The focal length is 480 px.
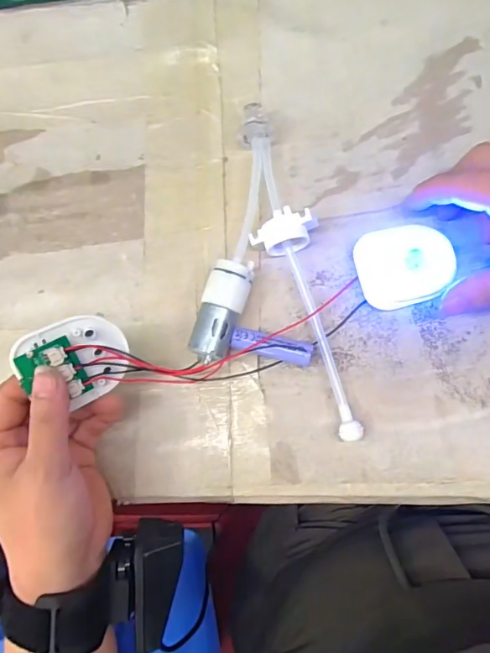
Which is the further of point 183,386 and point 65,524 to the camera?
point 183,386

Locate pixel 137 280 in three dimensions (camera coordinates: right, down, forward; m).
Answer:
(-0.072, -0.030, 0.318)

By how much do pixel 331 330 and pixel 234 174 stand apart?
122 mm

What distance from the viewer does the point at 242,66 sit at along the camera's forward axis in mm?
320

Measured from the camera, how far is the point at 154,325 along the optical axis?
0.314 metres

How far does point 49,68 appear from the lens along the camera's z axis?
34.1 cm

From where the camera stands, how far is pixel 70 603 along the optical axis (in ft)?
0.797

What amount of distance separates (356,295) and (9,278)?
23.4 centimetres

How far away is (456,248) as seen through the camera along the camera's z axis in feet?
0.940

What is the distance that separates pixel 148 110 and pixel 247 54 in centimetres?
7.5

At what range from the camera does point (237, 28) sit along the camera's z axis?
31.7 cm

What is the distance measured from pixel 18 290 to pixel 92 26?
0.619ft

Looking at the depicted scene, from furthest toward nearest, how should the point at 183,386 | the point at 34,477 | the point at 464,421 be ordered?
the point at 183,386 → the point at 464,421 → the point at 34,477

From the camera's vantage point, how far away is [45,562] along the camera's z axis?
9.36 inches

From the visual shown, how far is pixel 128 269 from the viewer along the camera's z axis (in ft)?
1.048

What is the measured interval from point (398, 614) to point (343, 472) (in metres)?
0.103

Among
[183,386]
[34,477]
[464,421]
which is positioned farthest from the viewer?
[183,386]

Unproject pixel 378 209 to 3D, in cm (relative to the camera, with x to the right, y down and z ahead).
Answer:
(8.4, -7.4, 30.1)

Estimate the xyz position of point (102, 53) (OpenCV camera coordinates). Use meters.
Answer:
(-0.098, -0.189, 0.331)

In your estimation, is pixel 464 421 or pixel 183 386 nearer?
pixel 464 421

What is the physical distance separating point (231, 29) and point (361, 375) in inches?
9.50

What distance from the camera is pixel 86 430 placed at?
0.296m
